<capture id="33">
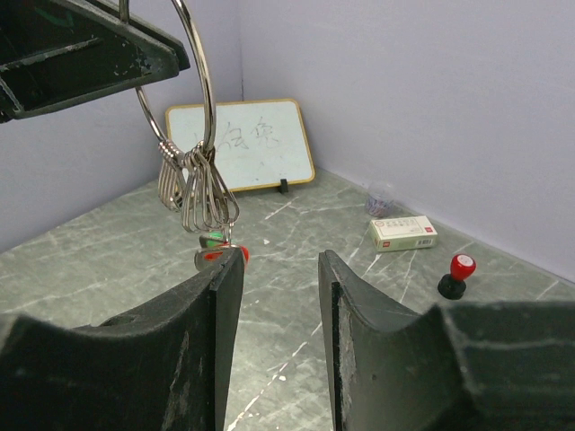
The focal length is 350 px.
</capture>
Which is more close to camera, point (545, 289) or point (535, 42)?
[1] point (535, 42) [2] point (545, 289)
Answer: 1
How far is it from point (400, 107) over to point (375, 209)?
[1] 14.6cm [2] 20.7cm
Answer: 2
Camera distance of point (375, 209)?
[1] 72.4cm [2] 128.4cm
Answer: 1
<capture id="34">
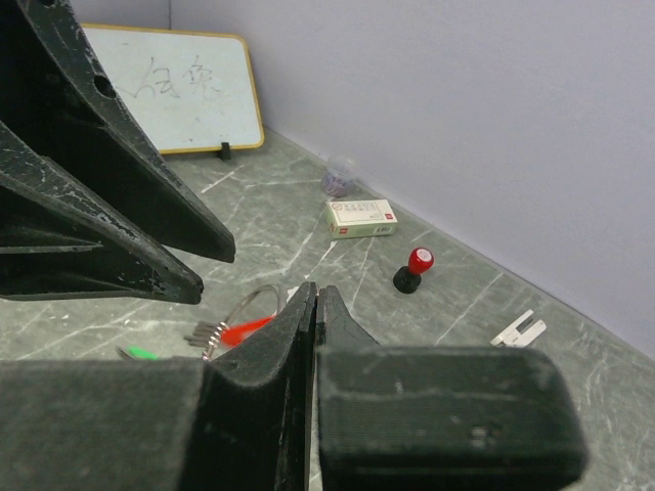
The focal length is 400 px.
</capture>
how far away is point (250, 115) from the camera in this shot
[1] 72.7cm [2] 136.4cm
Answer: 1
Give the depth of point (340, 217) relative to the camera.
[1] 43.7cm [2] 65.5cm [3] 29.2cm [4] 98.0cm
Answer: 2
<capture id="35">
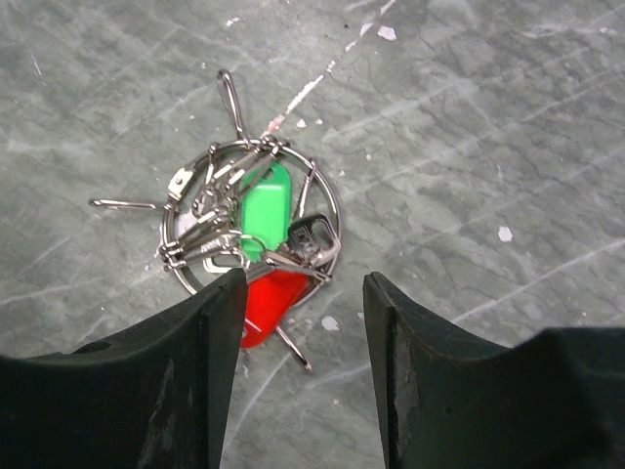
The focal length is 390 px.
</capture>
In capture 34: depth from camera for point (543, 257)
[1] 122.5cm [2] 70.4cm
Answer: 2
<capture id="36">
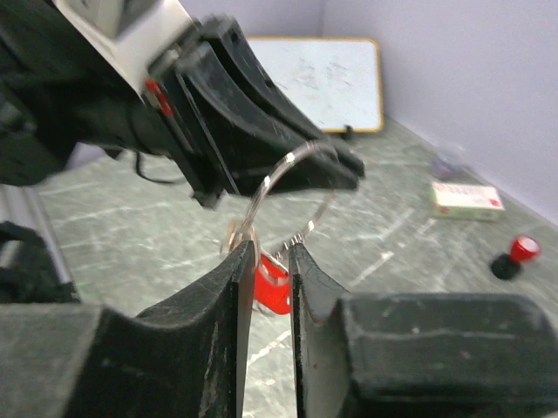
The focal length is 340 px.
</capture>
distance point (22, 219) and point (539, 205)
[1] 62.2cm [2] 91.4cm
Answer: 2
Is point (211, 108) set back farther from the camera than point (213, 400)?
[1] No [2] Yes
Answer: 2
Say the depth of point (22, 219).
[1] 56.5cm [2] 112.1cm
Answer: 1
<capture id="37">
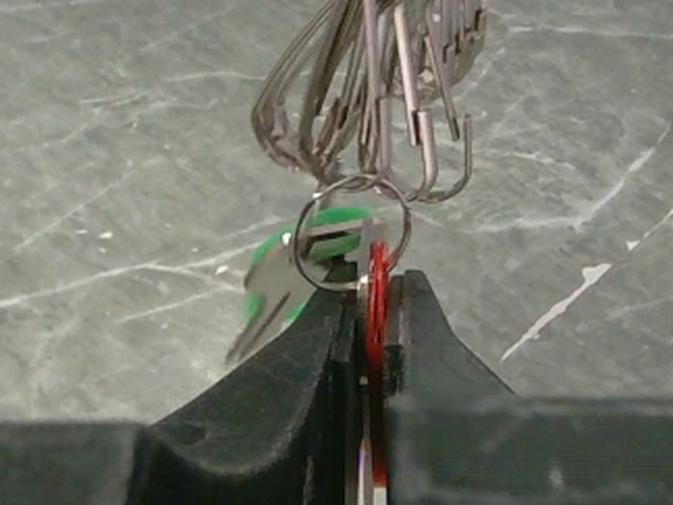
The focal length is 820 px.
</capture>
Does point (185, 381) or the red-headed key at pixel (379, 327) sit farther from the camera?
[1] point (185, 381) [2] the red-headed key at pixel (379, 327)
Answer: 1
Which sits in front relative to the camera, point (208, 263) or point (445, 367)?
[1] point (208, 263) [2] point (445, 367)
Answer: 2
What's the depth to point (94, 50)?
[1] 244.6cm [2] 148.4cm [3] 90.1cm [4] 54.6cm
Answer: 4
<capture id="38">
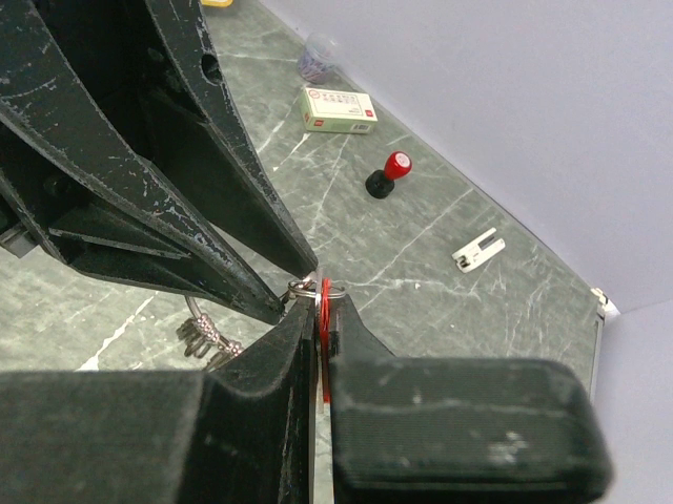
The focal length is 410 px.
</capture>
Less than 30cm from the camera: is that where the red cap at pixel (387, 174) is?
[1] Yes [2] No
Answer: 2
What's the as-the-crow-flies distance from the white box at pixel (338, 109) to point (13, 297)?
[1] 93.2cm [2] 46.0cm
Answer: 2
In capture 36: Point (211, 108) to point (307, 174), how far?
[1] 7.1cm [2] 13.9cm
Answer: 1
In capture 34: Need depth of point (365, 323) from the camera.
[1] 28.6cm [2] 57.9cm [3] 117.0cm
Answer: 2
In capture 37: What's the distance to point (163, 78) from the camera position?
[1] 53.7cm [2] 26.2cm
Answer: 1
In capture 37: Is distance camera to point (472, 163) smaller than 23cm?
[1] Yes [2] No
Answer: 2
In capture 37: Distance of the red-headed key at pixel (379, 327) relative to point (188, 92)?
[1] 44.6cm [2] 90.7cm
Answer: 1
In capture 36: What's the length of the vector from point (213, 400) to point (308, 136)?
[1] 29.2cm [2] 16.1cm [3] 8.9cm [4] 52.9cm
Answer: 2
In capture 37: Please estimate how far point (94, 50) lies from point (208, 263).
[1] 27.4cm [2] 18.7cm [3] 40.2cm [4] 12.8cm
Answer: 2
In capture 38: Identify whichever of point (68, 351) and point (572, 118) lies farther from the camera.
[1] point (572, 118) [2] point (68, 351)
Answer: 1
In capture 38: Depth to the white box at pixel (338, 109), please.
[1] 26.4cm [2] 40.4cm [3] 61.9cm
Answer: 3
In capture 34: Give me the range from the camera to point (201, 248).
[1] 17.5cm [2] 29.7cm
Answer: 1
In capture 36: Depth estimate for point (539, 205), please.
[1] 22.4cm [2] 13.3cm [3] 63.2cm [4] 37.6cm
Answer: 3
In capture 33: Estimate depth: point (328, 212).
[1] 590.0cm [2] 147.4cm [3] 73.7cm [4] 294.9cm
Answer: 3
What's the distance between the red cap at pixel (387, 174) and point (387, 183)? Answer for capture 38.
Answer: 1.7cm
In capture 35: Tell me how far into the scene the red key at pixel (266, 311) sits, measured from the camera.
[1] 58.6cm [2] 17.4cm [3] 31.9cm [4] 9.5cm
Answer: 2
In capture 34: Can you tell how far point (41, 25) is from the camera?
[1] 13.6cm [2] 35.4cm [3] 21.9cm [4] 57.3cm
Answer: 1
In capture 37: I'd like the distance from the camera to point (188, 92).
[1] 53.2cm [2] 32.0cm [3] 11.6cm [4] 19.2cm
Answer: 1
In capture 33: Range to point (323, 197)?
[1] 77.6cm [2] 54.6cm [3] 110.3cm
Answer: 1
